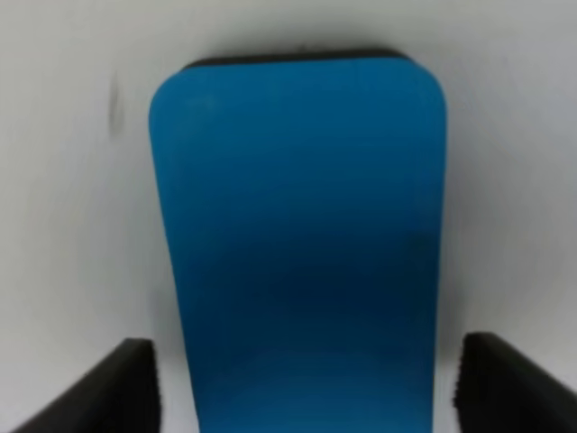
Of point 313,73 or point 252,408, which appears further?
point 252,408

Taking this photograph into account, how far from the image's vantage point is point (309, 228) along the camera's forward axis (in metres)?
0.108

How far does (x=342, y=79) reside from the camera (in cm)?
9.7

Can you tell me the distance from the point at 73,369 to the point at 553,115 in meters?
0.121

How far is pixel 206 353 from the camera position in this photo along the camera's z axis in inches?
4.60

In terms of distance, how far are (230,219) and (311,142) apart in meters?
0.022

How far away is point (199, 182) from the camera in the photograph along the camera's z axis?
10.2 cm

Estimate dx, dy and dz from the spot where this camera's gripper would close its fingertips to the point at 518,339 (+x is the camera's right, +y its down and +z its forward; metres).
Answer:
(0.051, -0.001, 0.010)

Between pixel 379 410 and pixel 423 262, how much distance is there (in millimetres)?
37

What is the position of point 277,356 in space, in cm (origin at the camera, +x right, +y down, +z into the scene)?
(-0.3, 2.9, 11.8)

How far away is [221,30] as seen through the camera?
0.104m

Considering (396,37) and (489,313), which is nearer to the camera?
(396,37)

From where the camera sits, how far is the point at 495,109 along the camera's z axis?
11.3 centimetres

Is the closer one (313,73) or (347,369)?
(313,73)

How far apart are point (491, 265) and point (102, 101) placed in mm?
91

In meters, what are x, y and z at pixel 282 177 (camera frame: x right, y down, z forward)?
(-0.002, -0.008, 0.103)

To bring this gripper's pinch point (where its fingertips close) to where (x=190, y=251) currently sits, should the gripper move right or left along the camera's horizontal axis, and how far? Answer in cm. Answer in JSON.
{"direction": "left", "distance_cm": 2.4}

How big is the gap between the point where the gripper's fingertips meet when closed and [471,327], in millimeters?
41

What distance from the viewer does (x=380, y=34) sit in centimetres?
10.6

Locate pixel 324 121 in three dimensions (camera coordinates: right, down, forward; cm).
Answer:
(0.6, -1.8, 10.0)

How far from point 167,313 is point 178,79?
2.20 inches

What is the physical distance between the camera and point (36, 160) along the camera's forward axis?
11.2cm

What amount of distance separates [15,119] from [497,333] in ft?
0.382

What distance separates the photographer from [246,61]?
0.106m
